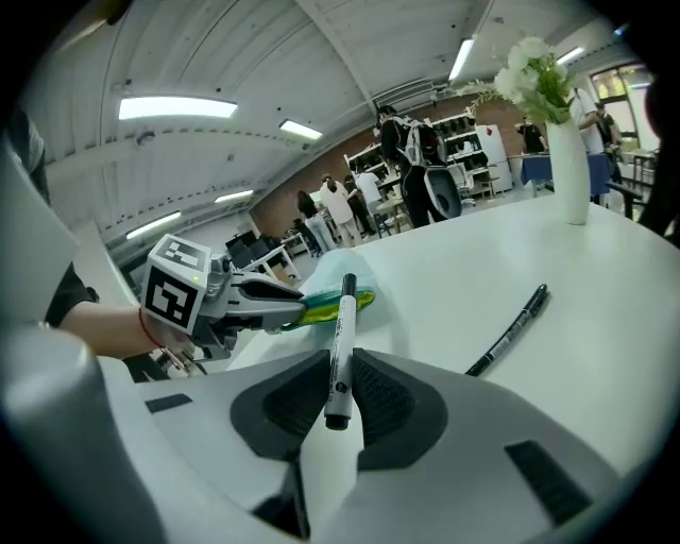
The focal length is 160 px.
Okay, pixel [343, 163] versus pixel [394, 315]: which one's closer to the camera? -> pixel [394, 315]
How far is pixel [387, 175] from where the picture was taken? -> about 3.26 meters
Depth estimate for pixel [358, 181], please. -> about 3.19 meters
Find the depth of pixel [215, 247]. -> about 4.41 meters
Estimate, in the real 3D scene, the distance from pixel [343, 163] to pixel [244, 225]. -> about 4.02 meters
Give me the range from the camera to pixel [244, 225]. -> about 5.21 meters
